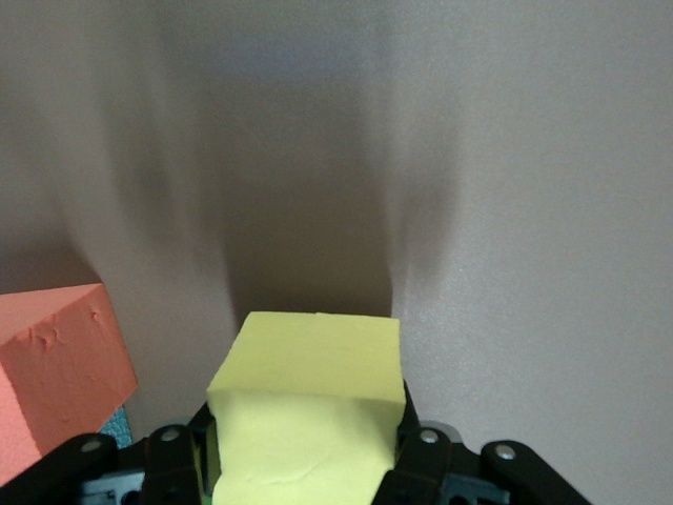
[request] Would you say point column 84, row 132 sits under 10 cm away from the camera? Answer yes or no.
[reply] No.
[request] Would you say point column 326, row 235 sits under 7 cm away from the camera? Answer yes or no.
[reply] No.
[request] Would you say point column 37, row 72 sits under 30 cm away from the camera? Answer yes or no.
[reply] Yes.
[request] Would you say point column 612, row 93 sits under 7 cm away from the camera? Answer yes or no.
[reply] No.
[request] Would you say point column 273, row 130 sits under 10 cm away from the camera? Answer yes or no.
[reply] No.
